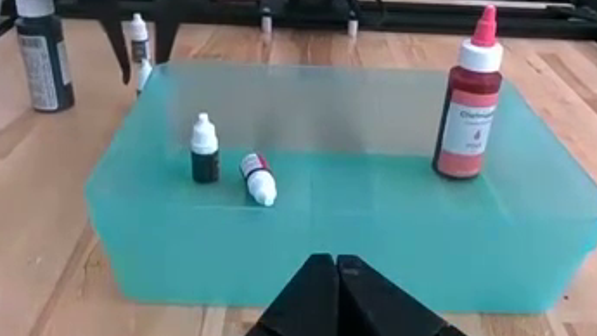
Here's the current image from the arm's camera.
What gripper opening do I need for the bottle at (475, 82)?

3.4 cm

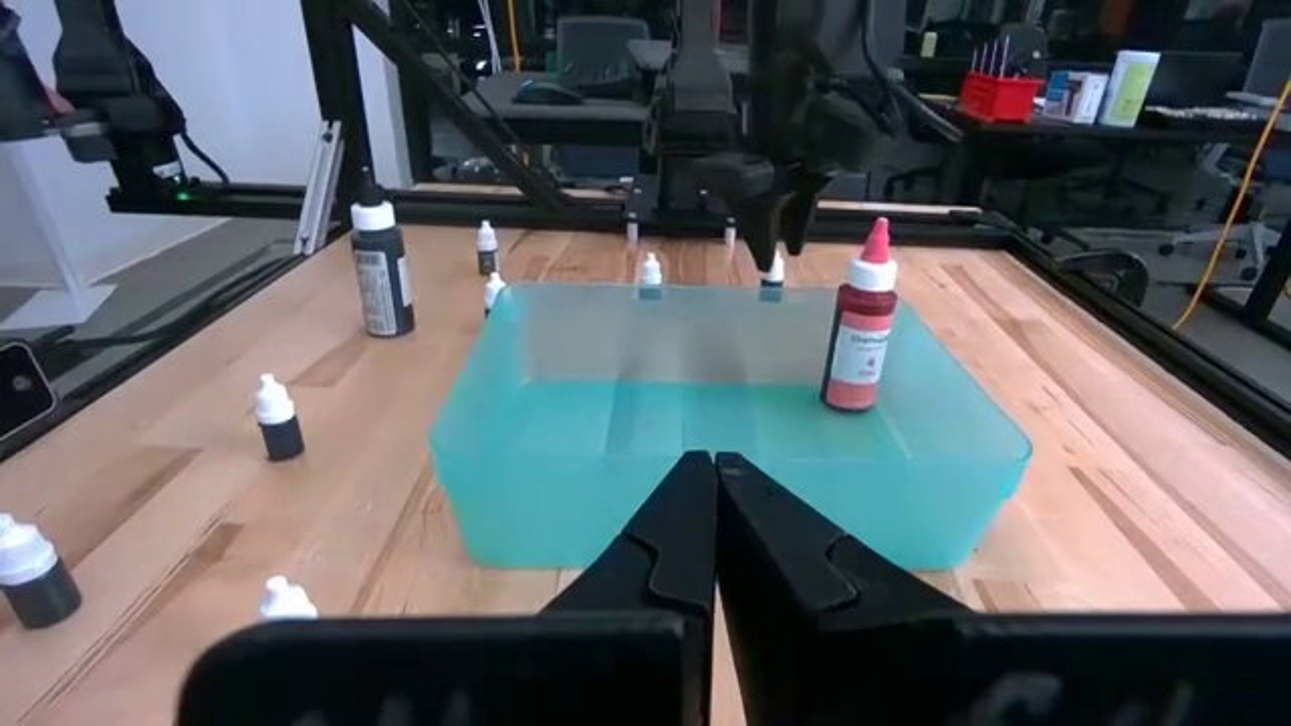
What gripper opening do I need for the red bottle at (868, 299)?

3.4 cm

